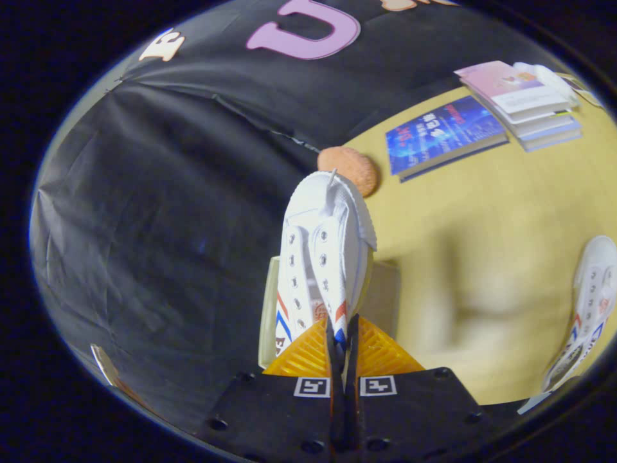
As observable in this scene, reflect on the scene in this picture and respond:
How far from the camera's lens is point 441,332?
0.246m

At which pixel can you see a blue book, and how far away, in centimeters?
(445, 135), 31.1 centimeters

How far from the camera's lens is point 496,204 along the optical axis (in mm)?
230

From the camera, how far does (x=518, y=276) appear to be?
0.173 meters

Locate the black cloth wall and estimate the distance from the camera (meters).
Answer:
(171, 193), 0.546 meters

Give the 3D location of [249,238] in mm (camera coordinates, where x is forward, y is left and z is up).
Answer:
(669, 195, -26)

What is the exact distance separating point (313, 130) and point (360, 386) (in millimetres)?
884

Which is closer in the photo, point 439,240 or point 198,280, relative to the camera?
point 439,240

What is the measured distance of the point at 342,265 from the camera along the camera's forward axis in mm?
119

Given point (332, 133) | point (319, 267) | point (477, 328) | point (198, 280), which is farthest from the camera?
point (332, 133)

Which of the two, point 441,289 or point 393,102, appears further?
point 393,102

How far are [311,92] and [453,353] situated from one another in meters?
0.888

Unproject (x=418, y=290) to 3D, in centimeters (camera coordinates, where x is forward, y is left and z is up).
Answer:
(31.5, -18.6, -11.8)

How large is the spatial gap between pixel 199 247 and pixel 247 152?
41.2 centimetres

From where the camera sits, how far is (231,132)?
659mm

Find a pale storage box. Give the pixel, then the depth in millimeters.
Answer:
(269,315), 383 millimeters

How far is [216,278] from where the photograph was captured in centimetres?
59.1

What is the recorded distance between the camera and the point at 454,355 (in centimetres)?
21.0

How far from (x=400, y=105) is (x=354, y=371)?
2.735 ft

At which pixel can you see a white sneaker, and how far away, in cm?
(322, 257), 13.3 cm

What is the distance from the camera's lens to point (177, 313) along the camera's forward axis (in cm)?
49.1

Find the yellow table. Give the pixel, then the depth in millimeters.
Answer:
(506, 218), 212 millimeters
